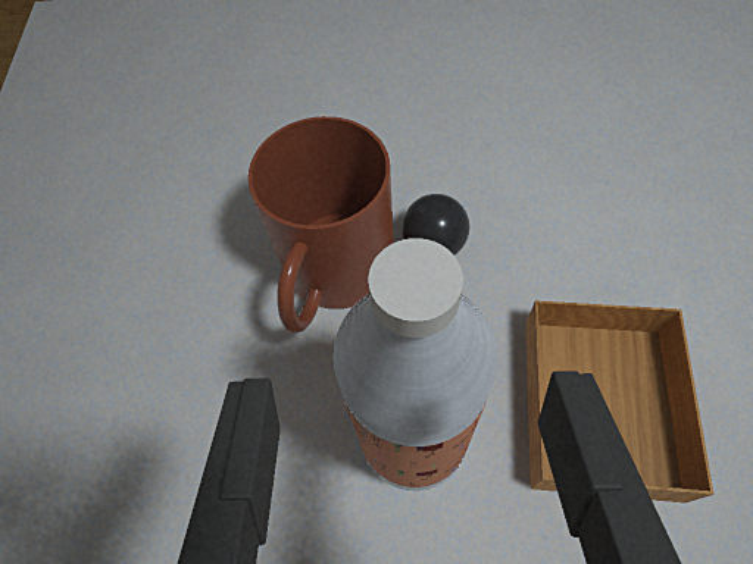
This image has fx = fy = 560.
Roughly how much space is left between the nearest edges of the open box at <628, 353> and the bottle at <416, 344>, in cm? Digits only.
4
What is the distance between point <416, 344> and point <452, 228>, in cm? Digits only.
21
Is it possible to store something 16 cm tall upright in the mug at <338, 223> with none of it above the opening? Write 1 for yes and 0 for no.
0
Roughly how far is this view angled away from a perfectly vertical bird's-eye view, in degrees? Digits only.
29
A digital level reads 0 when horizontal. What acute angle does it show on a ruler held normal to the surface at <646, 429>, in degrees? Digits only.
90
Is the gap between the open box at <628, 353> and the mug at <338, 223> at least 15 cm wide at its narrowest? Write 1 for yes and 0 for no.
0
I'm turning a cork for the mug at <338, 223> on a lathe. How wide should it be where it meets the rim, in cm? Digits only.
8
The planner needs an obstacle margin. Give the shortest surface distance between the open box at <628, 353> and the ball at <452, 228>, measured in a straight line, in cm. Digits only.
7
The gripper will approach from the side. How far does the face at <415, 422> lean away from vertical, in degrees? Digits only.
27
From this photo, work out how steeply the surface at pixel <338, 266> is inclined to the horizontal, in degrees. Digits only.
89
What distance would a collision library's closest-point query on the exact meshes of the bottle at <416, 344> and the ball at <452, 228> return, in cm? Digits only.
9
